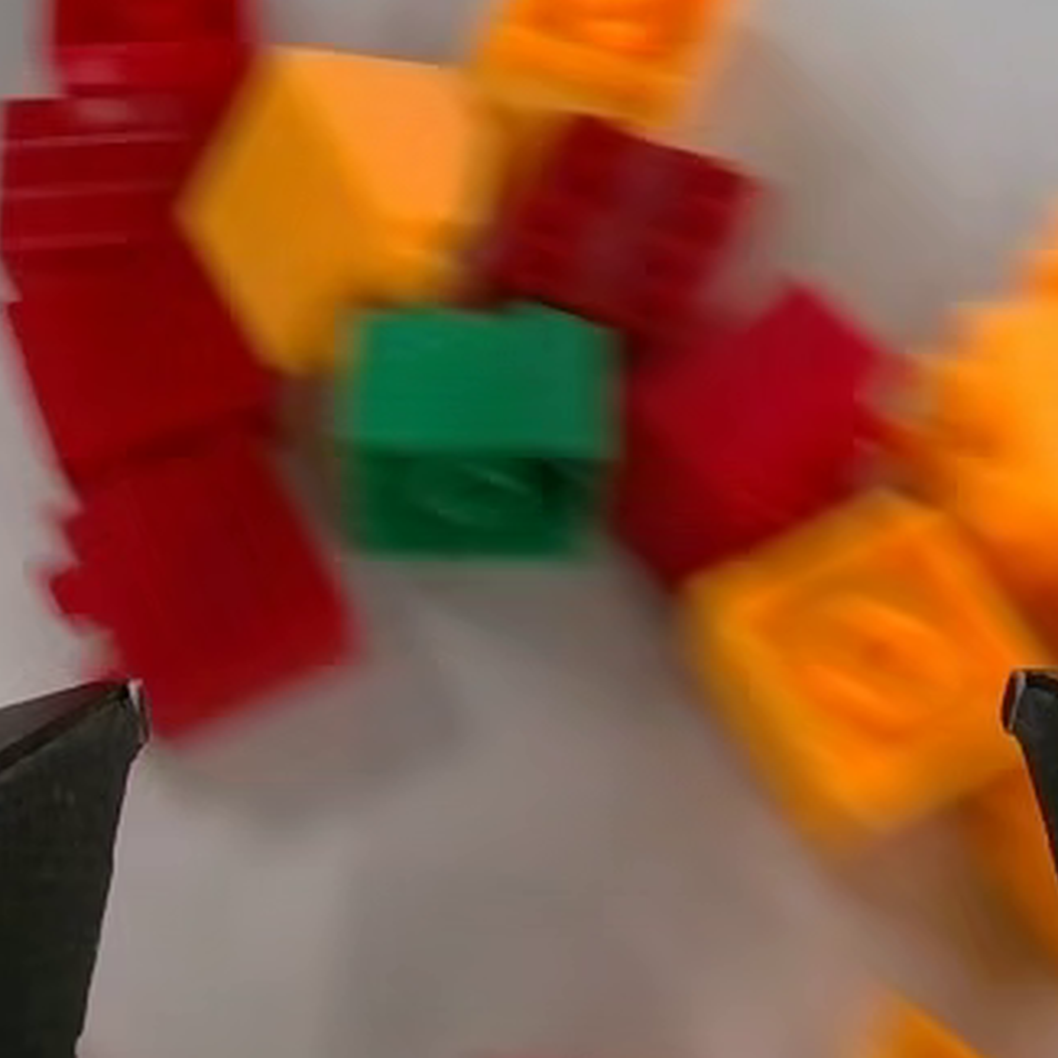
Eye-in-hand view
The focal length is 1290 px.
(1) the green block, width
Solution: approx. 3.2 cm
